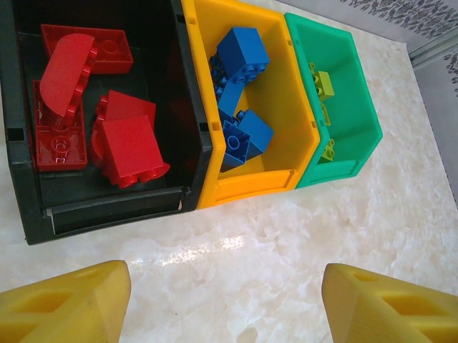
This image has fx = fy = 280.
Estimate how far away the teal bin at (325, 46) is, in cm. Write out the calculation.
True size ≈ 18.1 cm
Edge pixels: (330, 27), (340, 177)
Size in the image = sqrt((340 - 330)^2 + (177 - 27)^2) = 150 px
Distance from the camera = focal length * true size / size in the image = 280 * 18.1 / 150 = 33.8 cm
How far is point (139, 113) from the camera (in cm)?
22.8
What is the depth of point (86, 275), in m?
0.08
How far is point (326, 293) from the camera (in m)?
0.09
